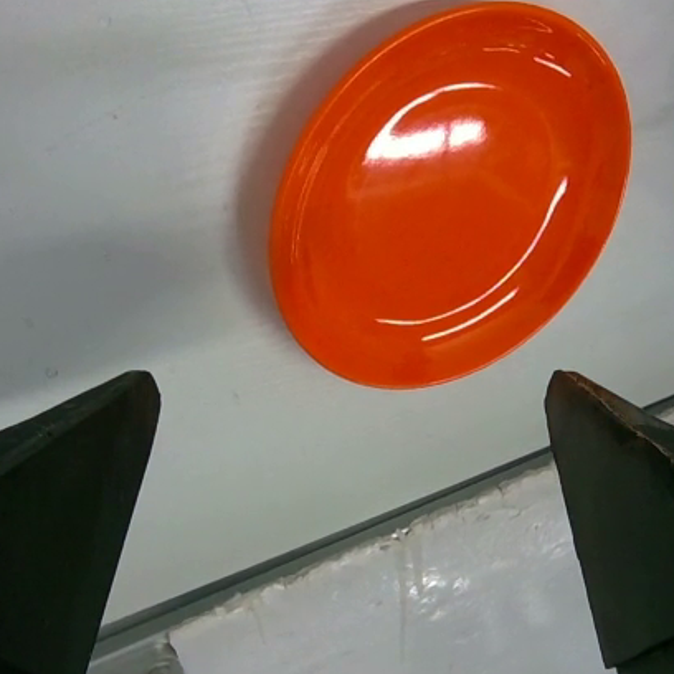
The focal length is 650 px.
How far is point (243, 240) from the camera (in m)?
0.22
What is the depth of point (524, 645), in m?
0.51
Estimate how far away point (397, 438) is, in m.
0.31
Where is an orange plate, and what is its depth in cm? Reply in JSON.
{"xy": [455, 182], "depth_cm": 23.7}
